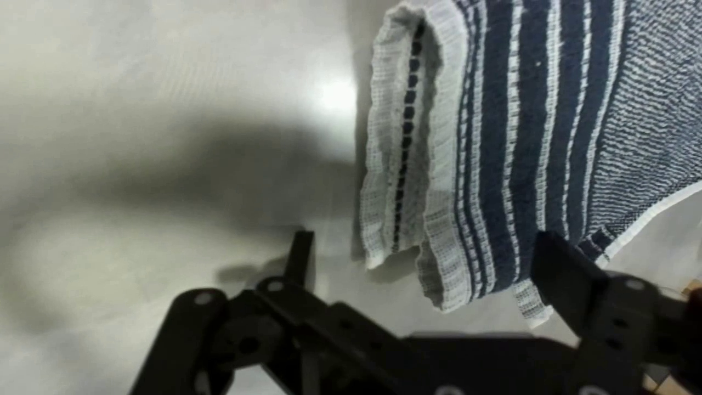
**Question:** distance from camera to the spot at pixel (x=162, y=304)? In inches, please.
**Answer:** Close to 5.4 inches.

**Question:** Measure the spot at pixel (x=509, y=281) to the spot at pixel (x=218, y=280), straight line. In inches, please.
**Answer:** About 5.4 inches.

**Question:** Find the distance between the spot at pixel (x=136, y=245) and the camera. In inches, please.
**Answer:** I'd say 4.9 inches.

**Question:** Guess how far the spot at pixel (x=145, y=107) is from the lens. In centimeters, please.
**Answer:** That's 10.9 centimeters.

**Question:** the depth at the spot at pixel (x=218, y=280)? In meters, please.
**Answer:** I'd estimate 0.145 meters.

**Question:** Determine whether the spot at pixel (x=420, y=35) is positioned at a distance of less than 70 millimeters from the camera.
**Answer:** No

